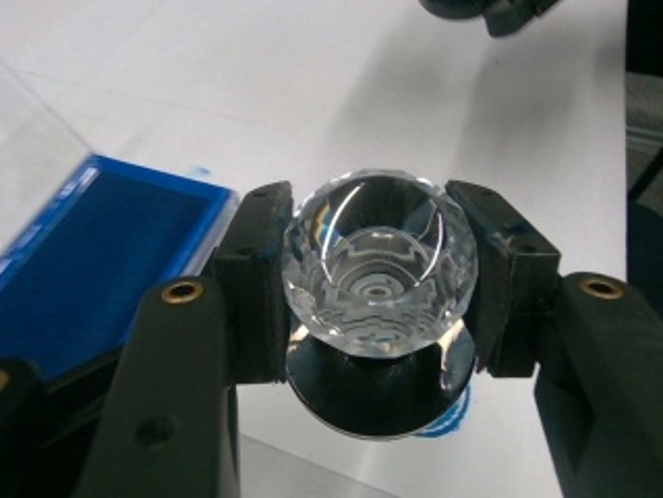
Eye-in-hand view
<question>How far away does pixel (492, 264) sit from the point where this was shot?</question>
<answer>Approximately 8.5 centimetres.</answer>
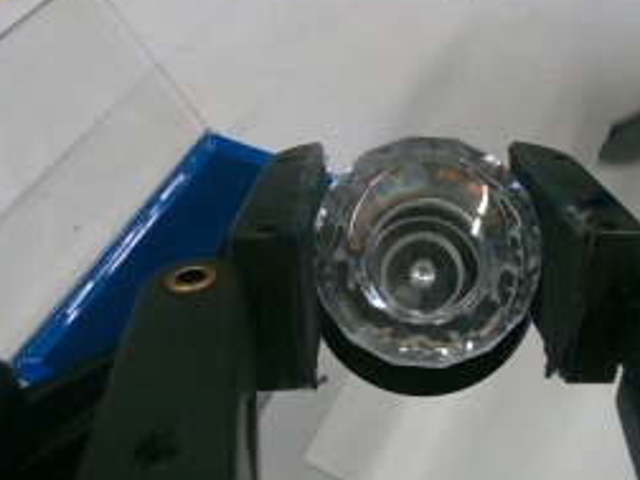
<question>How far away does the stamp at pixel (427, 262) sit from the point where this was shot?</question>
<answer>Approximately 9.2 centimetres.</answer>
